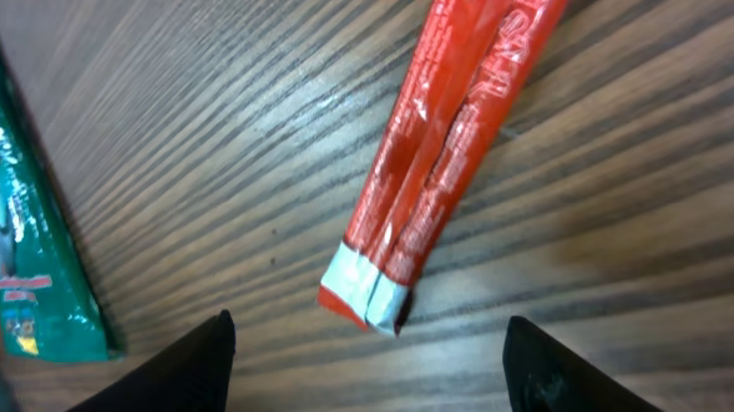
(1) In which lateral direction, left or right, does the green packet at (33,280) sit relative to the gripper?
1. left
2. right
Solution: 1.
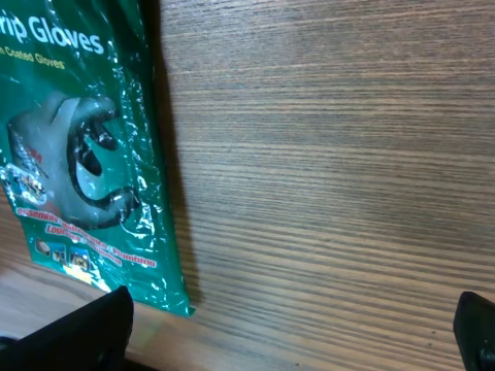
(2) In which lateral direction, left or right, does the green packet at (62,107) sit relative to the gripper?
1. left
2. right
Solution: 1.
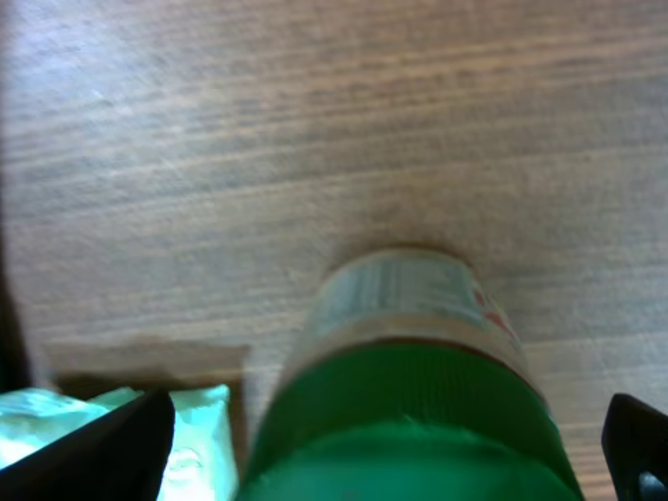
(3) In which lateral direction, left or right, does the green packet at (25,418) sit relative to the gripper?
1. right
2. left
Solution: 2.
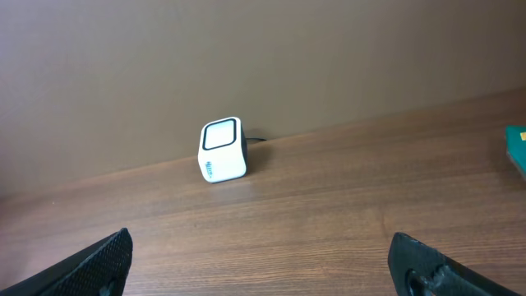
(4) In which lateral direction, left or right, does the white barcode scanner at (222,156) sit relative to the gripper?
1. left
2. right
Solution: 1.
